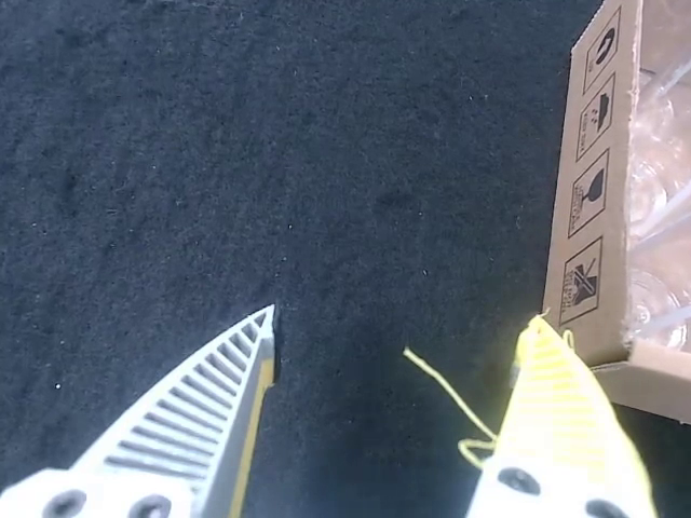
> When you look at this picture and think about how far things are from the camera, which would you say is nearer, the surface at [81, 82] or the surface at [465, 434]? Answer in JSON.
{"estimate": "surface at [465, 434]"}
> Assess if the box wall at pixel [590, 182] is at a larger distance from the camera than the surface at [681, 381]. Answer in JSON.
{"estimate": true}
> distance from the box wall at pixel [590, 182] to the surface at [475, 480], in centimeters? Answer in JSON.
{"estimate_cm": 10.0}
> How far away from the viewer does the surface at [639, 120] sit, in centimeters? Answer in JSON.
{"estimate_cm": 20.1}
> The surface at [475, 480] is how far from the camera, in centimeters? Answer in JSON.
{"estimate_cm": 15.1}
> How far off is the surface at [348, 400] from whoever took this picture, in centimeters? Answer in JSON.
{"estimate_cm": 15.9}
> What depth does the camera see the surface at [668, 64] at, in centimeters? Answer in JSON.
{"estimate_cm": 20.2}
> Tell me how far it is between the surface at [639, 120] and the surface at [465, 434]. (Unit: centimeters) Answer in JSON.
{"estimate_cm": 14.6}
